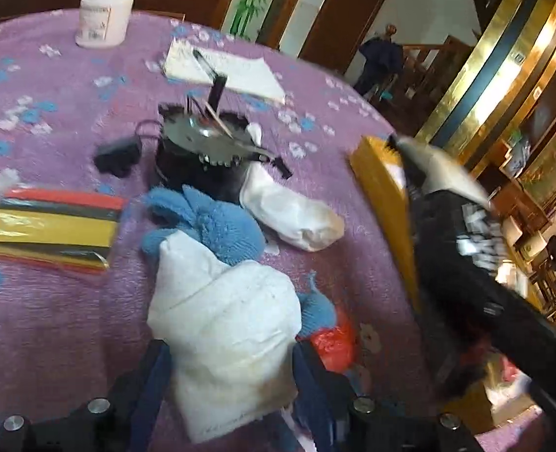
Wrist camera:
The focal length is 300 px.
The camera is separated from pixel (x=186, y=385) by 10.1 cm.
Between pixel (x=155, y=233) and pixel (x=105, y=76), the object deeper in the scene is pixel (x=105, y=76).
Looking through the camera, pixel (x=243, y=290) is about 11.7 cm away.
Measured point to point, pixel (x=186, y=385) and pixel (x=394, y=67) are 333.8 cm apart.
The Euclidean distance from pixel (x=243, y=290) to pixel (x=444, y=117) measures 235.2 cm.
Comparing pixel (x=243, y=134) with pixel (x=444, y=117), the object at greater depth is pixel (x=444, y=117).
